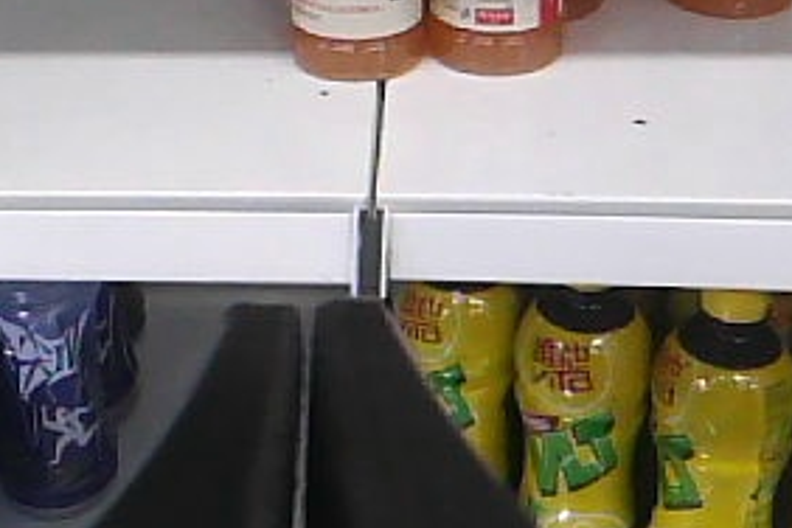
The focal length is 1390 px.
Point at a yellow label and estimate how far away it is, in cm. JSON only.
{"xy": [579, 383], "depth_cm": 67.4}
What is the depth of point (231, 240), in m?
0.56
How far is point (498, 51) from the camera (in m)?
0.64
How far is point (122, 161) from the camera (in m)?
0.59
